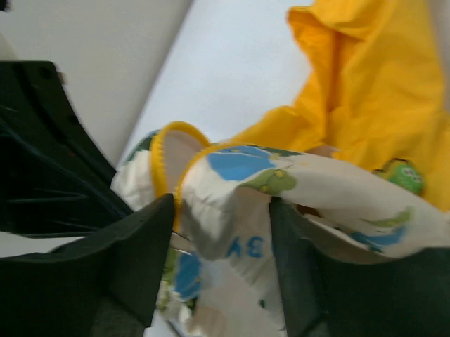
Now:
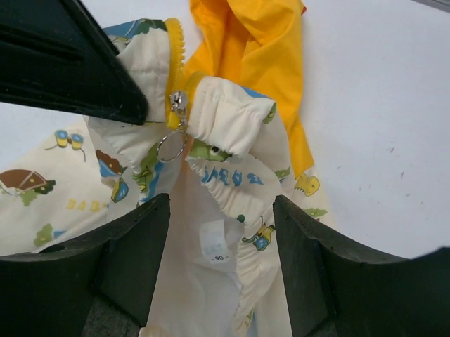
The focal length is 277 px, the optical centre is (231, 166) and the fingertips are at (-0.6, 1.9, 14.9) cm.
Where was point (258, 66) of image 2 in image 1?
[365, 71]
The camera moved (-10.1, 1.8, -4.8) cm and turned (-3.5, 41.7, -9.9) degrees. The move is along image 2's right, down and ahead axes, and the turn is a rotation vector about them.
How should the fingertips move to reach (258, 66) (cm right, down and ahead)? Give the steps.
Same point in image 1: (365, 71)
Lens distortion: small
Corrected for the turn = (365, 71) rotated by (3.5, -41.7, 9.9) degrees = (169, 66)
Parallax in x = 169 − 258 = -89 px
Pixels from centre = 169 − 231 = -62 px
Depth = (focal length × move right − pixels from centre × move ahead) / parallax = (277 × (-10.1) − (-62) × (-4.8)) / (-89) = (-2797.7 − 297.6) / (-89) = -3095.3 / (-89) = 34.8 cm
Right of the camera = (x − centre x) × depth / focal length = (258 − 231) × 34.8 / 277 = 3.4 cm
Down from the camera = (y − centre y) × depth / focal length = (66 − 166) × 34.8 / 277 = -12.6 cm
Offset = (right, down, depth) − fingertips = (3.4, -12.6, 34.8) − (-0.6, 1.9, 14.9) = (4.0, -14.5, 19.9) cm
Between the fingers? no
